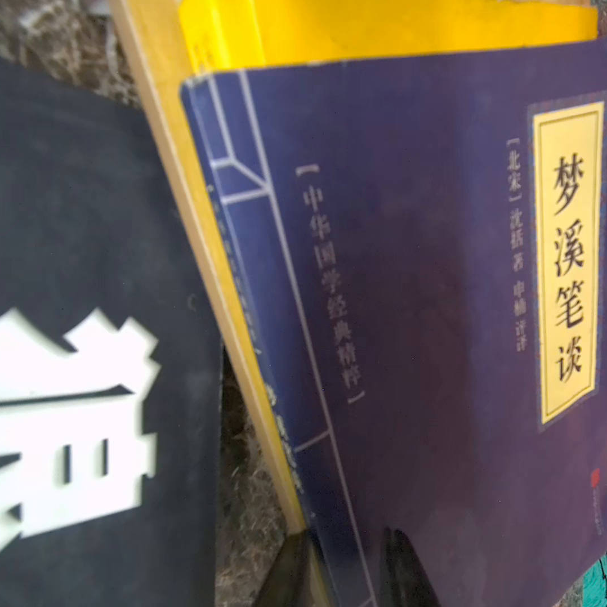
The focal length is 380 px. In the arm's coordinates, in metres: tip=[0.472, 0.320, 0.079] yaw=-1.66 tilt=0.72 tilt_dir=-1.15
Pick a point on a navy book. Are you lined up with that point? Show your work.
Navy book: pixel (421, 308)
Spot straight below the gripper: (338, 553)
Error right in the image ≈ 0.023 m
Error up in the image ≈ 0.056 m
Image right, in the arm's axes = (cos(yaw), sin(yaw)) = (cos(-1.66), sin(-1.66)) = (-0.089, -0.996)
Image up, in the arm's axes = (-sin(yaw), cos(yaw)) = (0.996, -0.089)
Move = error right × image right + error up × image up = 0.023 × (-0.089, -0.996) + 0.056 × (0.996, -0.089) = (0.054, -0.028) m
New position = tip + move = (0.472, 0.320) + (0.054, -0.028) = (0.526, 0.292) m
Distance to move = √(0.054² + (-0.028)²) = 0.061 m
Lined up (within 0.02 m)? 0.061 ≥ 0.02, so no
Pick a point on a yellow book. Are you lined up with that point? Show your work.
Yellow book: pixel (364, 27)
Spot straight below the gripper: (338, 553)
Error right in the image ≈ 0.009 m
Error up in the image ≈ 0.115 m
Image right, in the arm's axes = (cos(yaw), sin(yaw)) = (cos(-1.66), sin(-1.66)) = (-0.089, -0.996)
Image up, in the arm's axes = (-sin(yaw), cos(yaw)) = (0.996, -0.089)
Move = error right × image right + error up × image up = 0.009 × (-0.089, -0.996) + 0.115 × (0.996, -0.089) = (0.114, -0.019) m
New position = tip + move = (0.472, 0.320) + (0.114, -0.019) = (0.586, 0.301) m
Distance to move = √(0.114² + (-0.019)²) = 0.116 m
Lined up (within 0.02 m)? 0.116 ≥ 0.02, so no
